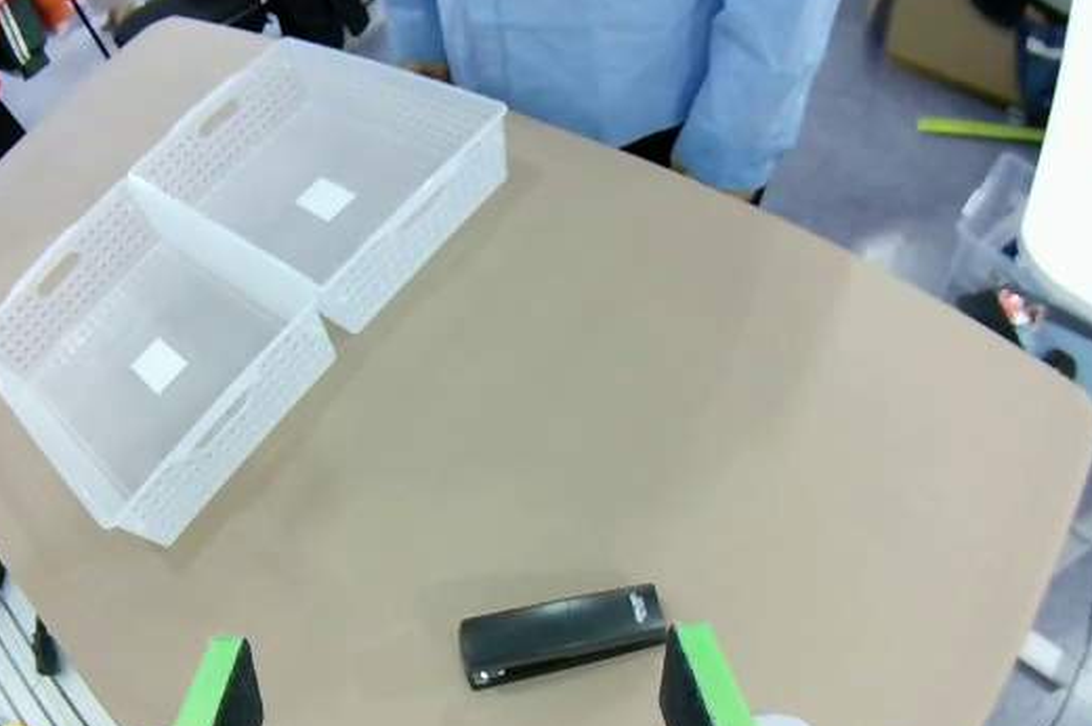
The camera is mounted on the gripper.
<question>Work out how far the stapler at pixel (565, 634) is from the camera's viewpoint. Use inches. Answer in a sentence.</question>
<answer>The camera sees the stapler at pixel (565, 634) at a depth of 15.8 in.</answer>
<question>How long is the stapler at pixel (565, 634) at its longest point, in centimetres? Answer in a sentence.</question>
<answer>The overall length of the stapler at pixel (565, 634) works out to 11.4 cm.</answer>
